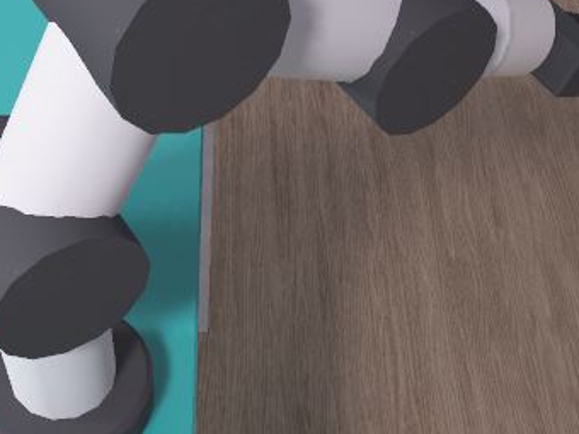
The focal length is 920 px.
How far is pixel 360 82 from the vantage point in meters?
0.50

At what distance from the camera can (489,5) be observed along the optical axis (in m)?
0.54

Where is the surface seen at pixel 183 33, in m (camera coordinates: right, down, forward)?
(-0.041, -0.070, 0.356)

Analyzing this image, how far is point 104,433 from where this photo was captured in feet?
1.76

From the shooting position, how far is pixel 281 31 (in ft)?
1.28

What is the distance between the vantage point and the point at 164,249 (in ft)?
2.21

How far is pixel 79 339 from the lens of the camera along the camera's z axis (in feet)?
1.51

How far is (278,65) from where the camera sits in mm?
437

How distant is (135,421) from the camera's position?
54.9cm

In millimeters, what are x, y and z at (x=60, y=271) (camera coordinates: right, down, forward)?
(-103, 25, 413)

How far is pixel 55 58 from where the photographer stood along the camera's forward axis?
38.5 centimetres

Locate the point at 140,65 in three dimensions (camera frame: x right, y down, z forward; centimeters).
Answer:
(-5.7, -5.8, 35.4)
